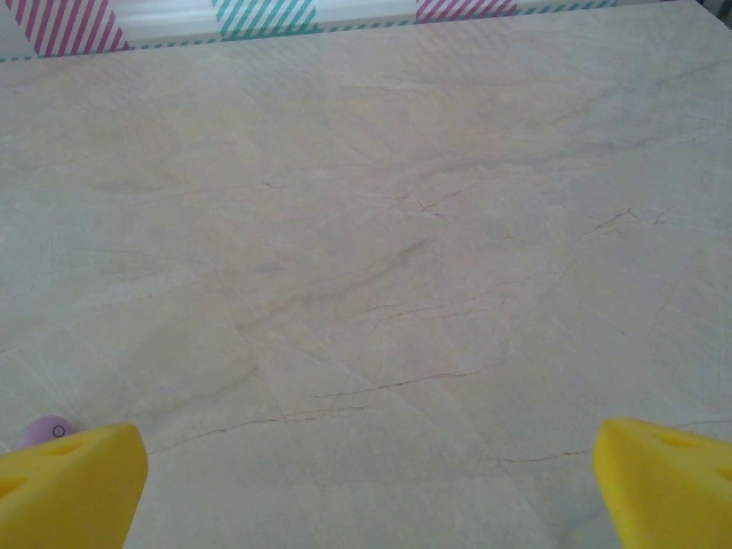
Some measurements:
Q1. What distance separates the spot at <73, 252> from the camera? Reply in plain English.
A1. The spot at <73, 252> lies at roughly 0.231 m from the camera.

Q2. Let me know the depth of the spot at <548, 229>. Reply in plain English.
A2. From where the picture was taken, the spot at <548, 229> is about 0.215 m away.

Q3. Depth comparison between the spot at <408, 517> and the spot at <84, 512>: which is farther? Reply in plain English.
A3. In terms of distance to the camera, between the spot at <408, 517> and the spot at <84, 512> the larger belongs to the spot at <408, 517>.

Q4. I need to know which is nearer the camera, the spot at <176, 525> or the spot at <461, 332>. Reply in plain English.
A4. The spot at <176, 525> and the spot at <461, 332> differ in depth, and the closer of them is the spot at <176, 525>.

